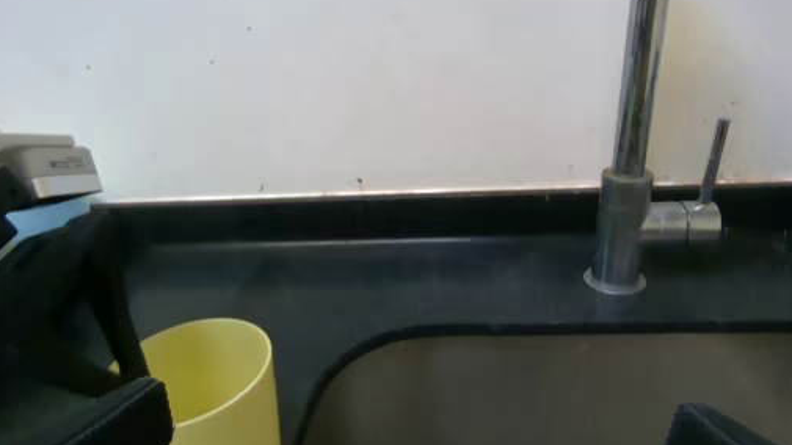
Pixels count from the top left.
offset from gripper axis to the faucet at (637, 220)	Right: 0.158 m, then down: 0.092 m.
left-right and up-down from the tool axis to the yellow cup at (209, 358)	Left: 0.114 m, then down: 0.110 m.
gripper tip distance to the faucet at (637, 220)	0.331 m.
